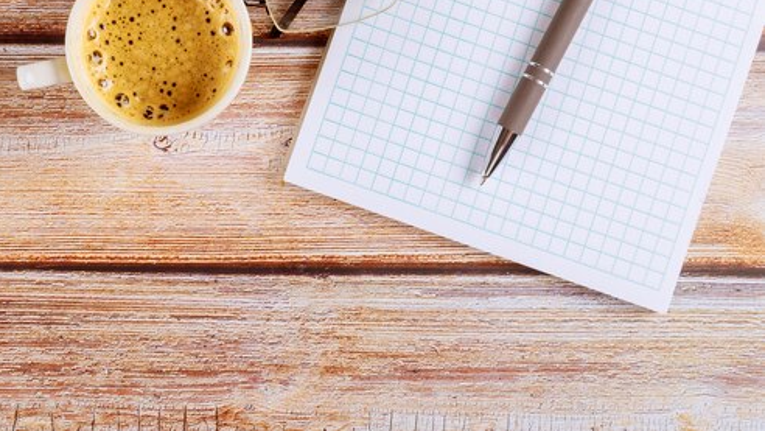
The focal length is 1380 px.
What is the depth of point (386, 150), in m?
0.501
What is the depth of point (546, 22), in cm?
50.4
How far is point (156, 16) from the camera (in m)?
0.477
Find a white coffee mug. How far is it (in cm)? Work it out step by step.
Location: (76, 36)
Edges: (20, 80), (244, 8)
Size in the image = √((244 - 20)² + (80 - 8)²) = 235 px
Actual size ≈ 7.9 cm
Distance from the camera = focal length × actual size / size in the image = 1380 × 7.9 / 235 = 46.4 cm
